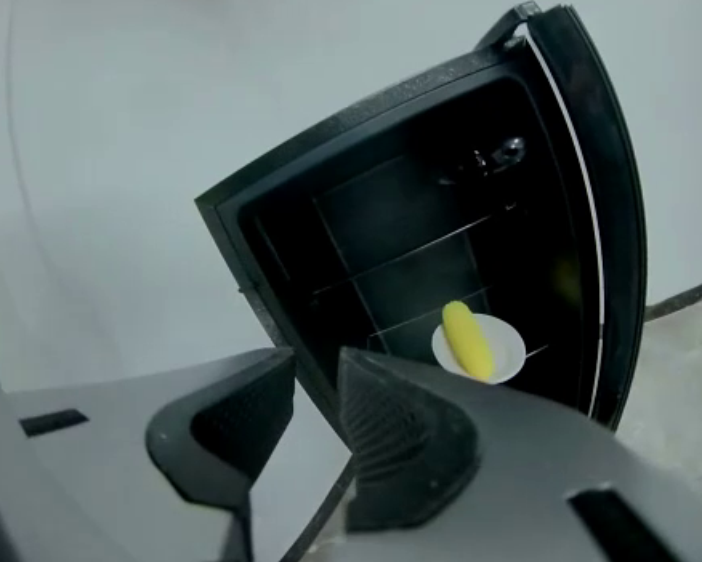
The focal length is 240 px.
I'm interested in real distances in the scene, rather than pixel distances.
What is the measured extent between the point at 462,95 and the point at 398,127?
0.07 m

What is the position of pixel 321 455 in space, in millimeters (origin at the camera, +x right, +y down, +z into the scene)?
(-93, 645, 816)

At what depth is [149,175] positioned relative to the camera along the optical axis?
1.484 ft

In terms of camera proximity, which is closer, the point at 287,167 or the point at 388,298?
the point at 287,167

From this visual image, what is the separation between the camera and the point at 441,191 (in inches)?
19.00

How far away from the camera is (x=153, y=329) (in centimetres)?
45.8

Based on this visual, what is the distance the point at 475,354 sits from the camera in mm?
338

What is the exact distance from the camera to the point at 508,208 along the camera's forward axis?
29.7 centimetres

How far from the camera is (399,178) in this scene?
1.566ft

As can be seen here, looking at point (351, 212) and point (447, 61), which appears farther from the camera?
point (351, 212)

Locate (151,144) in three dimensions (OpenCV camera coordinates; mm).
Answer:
(-529, -344, 446)

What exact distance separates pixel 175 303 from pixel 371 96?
59.5 cm

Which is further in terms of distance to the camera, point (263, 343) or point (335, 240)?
point (263, 343)

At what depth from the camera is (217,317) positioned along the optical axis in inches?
22.80

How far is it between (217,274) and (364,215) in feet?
1.35

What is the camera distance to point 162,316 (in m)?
0.48

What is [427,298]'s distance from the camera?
1.887 ft

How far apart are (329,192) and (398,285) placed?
0.871 feet

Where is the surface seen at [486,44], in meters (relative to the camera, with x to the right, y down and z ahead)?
(0.136, -0.210, 0.146)

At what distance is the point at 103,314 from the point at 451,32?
1.20m

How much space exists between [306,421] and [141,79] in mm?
1208
